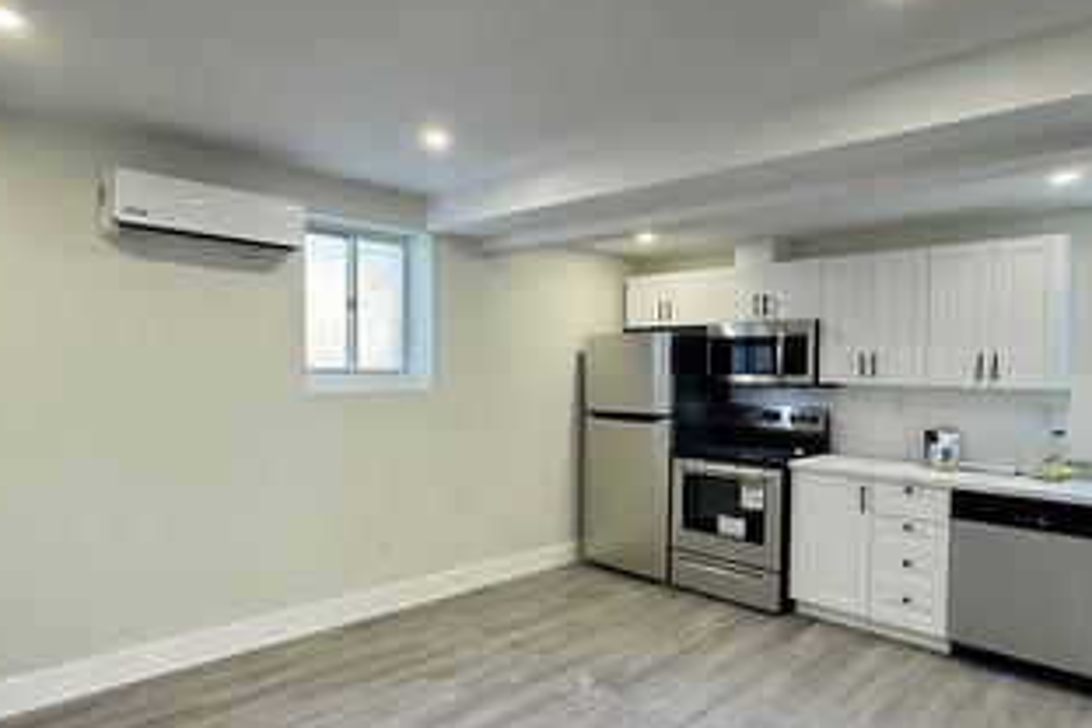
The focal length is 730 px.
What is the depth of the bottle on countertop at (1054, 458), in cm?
380.1
